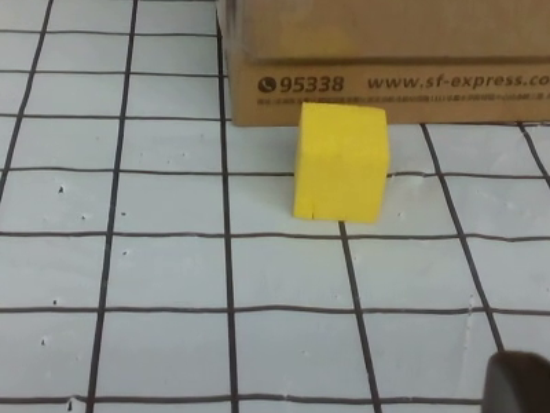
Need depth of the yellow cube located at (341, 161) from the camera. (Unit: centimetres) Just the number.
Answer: 33.8
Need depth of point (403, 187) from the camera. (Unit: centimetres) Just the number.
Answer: 37.6
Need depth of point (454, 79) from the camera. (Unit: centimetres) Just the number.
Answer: 39.2
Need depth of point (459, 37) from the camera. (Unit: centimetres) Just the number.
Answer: 37.5
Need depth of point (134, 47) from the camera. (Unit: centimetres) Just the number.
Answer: 45.2
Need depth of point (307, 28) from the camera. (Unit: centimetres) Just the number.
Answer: 36.2
